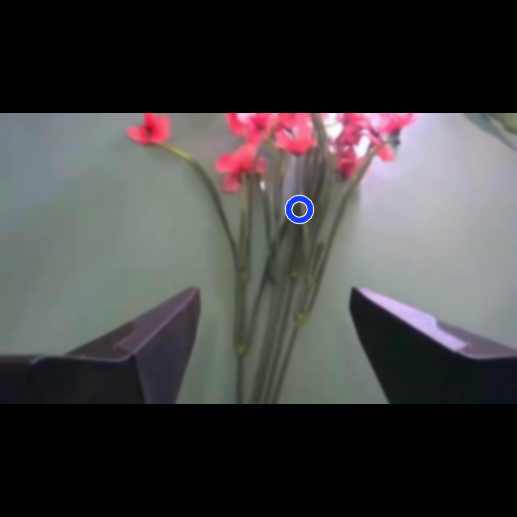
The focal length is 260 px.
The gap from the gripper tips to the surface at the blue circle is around 9 centimeters.
